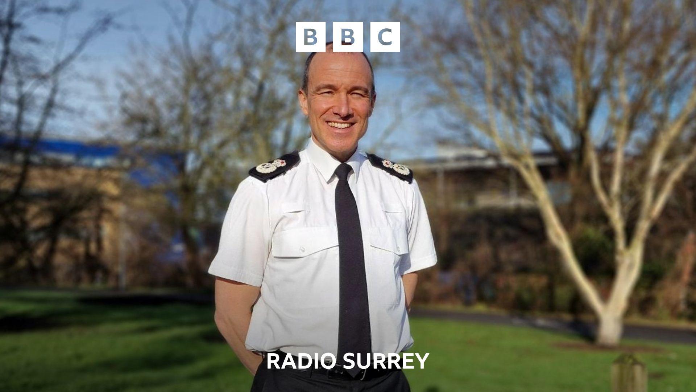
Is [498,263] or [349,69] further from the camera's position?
[498,263]

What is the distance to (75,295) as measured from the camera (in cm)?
2855

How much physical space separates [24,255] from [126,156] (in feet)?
15.6

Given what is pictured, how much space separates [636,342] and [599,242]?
5.89 metres

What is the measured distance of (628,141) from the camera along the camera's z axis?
19.1 metres

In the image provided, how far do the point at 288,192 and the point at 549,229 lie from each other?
16358 millimetres

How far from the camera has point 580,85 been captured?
1742cm

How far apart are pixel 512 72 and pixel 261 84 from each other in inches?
205

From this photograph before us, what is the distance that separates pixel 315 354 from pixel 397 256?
0.40 metres

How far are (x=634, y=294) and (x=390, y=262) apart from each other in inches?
848

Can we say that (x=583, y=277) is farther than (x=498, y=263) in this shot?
No

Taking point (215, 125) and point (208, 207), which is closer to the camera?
point (215, 125)

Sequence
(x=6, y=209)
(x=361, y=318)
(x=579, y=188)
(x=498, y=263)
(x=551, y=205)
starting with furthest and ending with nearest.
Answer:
(x=498, y=263) → (x=579, y=188) → (x=551, y=205) → (x=6, y=209) → (x=361, y=318)

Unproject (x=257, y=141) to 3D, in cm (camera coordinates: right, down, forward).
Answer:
(-180, -107, 1742)

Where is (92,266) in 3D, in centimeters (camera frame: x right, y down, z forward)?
(-991, 273, 3416)

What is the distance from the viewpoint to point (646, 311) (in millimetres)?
22953

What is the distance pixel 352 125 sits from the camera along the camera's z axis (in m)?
2.83

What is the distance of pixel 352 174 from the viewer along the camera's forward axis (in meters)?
2.88

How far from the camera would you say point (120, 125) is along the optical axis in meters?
22.0

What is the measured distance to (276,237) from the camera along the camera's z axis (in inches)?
108

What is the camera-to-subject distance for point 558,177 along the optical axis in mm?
24219

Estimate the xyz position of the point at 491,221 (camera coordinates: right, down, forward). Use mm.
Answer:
(4504, 803, 27609)

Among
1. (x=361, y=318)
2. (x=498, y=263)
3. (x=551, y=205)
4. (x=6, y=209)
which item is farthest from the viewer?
(x=498, y=263)
